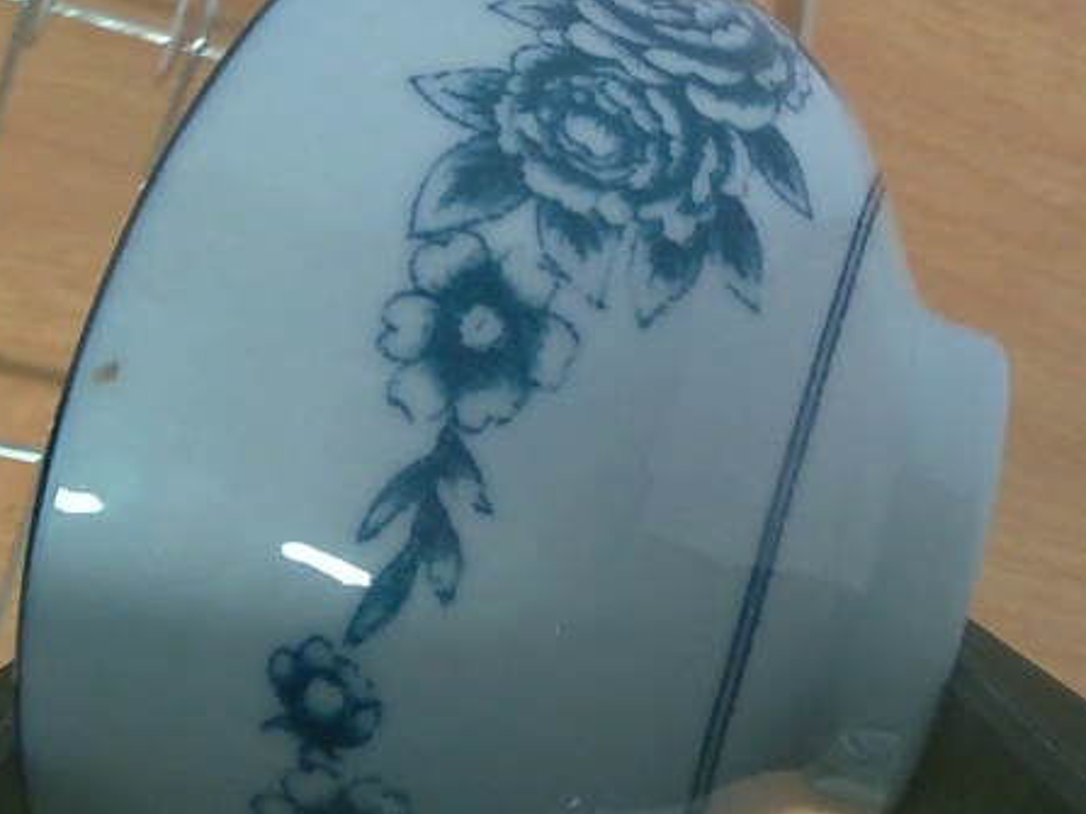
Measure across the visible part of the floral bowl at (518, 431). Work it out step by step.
Real span: about 7.5 cm
Edge pixels: (69, 386), (1007, 386)
Apparent span = 1007 - 69 = 938 px
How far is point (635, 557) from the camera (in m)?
0.064
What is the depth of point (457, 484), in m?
0.061
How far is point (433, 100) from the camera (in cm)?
6.7
